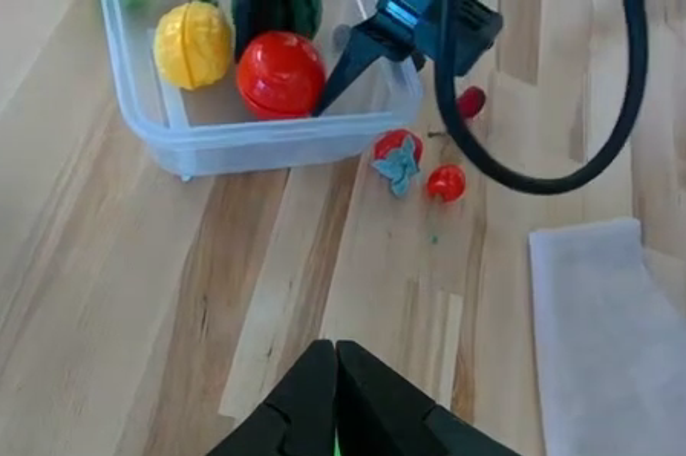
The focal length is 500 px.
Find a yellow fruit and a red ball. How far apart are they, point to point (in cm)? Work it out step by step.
Yellow fruit: at (193, 37), depth ≈ 30.4 cm
Red ball: at (282, 66), depth ≈ 30.2 cm
Offset across the image ≈ 5.8 cm
Depth offset = 30.4 - 30.2 = 0.2 cm
Distance = sqrt(offset across the image^2 + depth offset^2) = sqrt(5.8^2 + 0.2^2) = 5.8 cm
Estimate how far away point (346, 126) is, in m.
0.269
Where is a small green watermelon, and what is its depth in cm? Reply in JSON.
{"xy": [254, 23], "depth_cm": 31.5}
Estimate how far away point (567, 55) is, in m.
0.430
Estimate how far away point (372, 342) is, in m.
0.295
